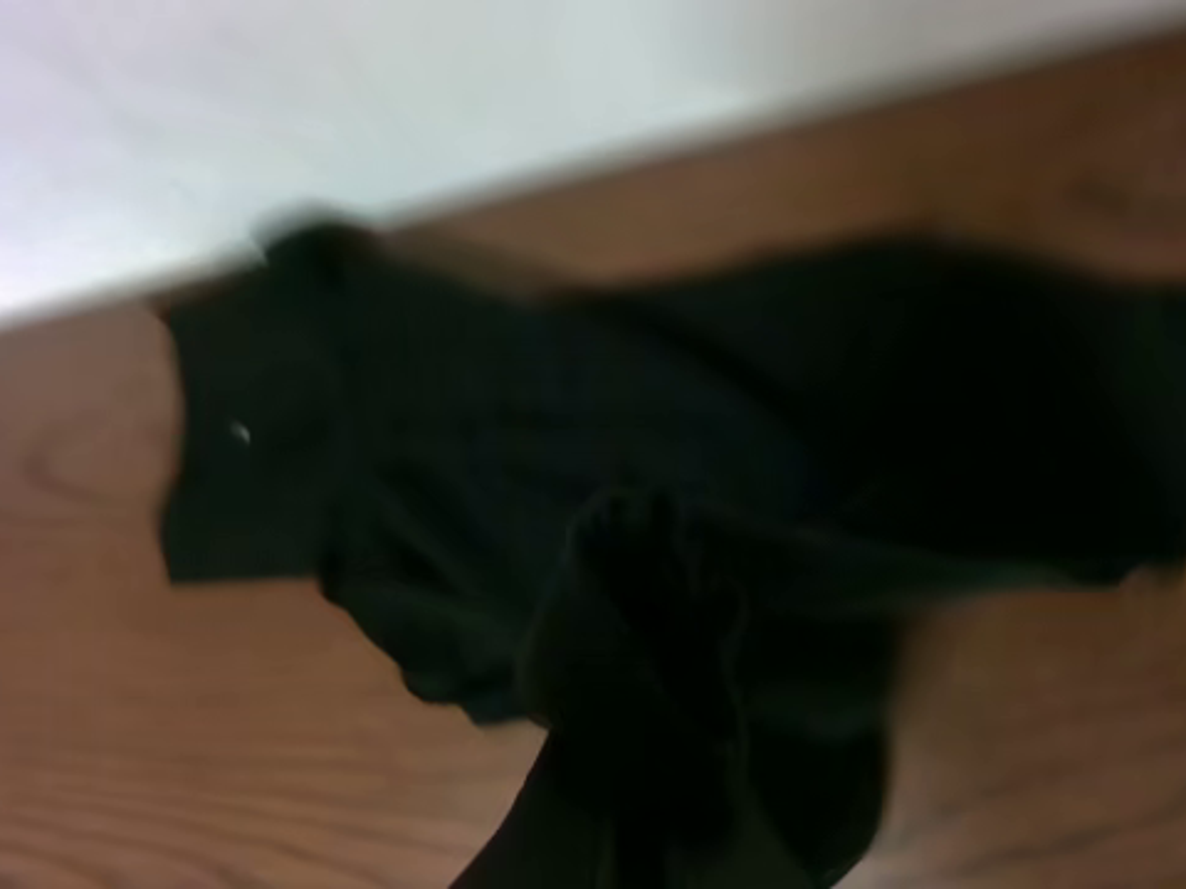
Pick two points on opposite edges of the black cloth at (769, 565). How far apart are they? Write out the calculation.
Actual span ~ 48.5 cm
Endpoints: (165, 550), (1121, 574)
Apparent span = sqrt((1121 - 165)**2 + (574 - 550)**2) = 956 px
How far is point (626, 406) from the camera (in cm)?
38.7
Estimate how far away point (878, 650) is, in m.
0.33
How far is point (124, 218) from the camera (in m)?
0.42
